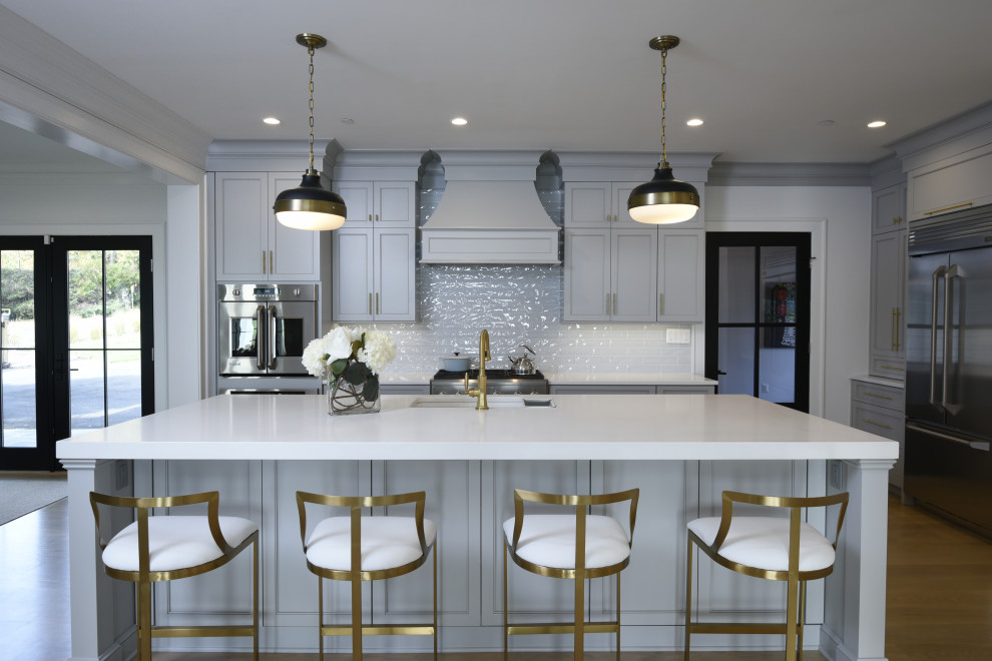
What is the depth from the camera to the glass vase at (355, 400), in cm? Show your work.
Edges: (327, 396), (379, 396)
Physical size across the view ~ 21.9 cm
Apparent size = 379 - 327 = 52 px
Focal length ~ 610 px
Depth = focal length * physical size / apparent size = 610 * 21.9 / 52 = 256.9 cm
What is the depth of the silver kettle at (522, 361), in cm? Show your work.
Edges: (522, 344), (522, 375)
Physical size across the view ~ 24.6 cm
Apparent size = 375 - 344 = 31 px
Depth = focal length * physical size / apparent size = 610 * 24.6 / 31 = 484.1 cm
